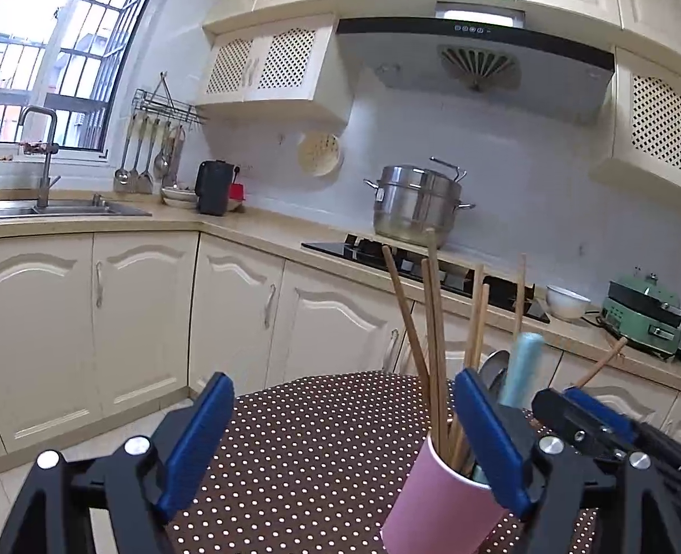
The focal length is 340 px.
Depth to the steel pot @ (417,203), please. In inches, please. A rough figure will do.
41 in

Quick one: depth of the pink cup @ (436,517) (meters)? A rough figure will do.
0.18 m

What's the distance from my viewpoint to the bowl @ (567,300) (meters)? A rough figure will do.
0.81 m

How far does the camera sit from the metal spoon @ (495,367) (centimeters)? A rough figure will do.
23 cm

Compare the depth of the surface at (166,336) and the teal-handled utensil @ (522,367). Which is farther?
the surface at (166,336)

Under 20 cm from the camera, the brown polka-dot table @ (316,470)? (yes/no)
no

